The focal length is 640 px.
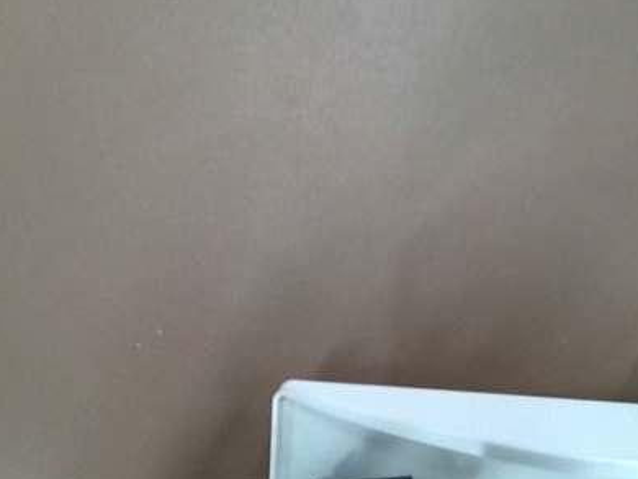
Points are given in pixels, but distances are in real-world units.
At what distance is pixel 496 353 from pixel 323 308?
0.081 m

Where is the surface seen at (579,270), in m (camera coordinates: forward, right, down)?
(0.278, 0.114, 0.014)

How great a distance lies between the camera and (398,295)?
0.929ft

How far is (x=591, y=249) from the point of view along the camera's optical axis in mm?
277

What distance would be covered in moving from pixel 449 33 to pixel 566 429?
0.174 meters

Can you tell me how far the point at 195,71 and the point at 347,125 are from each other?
71 millimetres

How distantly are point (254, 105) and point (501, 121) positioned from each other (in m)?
0.107

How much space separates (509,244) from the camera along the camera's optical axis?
0.279 metres

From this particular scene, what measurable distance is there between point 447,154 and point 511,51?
5.0cm

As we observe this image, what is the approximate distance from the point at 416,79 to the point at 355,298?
9.9 cm

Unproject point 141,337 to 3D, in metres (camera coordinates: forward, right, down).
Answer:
(0.292, -0.083, 0.046)

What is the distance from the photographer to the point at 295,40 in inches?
10.94

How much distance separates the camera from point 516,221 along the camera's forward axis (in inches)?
10.93

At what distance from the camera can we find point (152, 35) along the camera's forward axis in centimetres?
28.1

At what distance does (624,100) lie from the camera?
271 mm

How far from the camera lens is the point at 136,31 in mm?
282

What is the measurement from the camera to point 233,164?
0.930ft

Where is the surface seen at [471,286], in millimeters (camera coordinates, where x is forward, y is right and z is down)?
(281, 68, 21)
